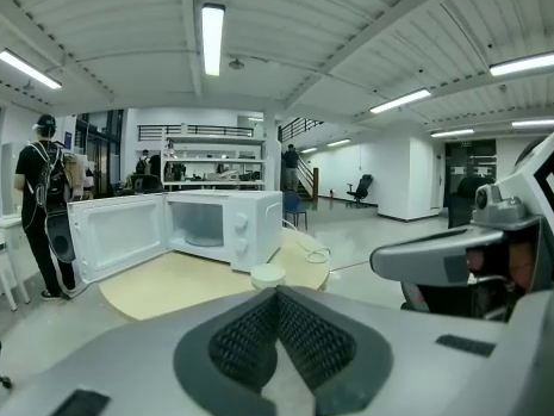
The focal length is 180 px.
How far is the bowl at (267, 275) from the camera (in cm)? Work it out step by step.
Real size ≈ 10.3 cm
Edge pixels: (250, 279), (285, 272)
Apparent size = √((285 - 250)² + (279 - 272)²) = 36 px
Distance = focal length · real size / apparent size = 180 · 10.3 / 36 = 51.5 cm
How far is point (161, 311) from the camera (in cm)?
35.9
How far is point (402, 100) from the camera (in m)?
2.481
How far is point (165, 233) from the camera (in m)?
0.687
